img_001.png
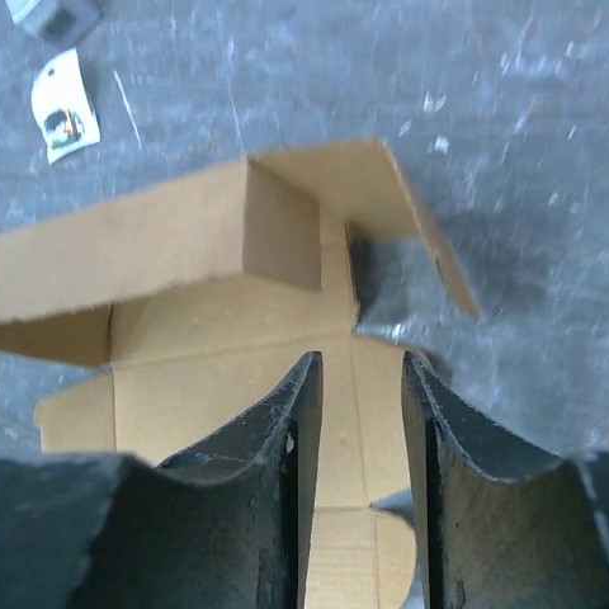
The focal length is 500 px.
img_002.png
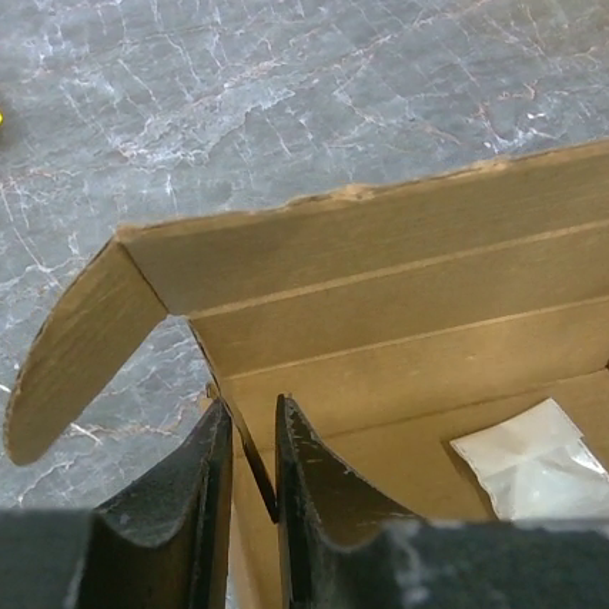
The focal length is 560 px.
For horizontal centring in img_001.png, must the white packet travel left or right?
right
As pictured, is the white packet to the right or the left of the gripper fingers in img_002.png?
right
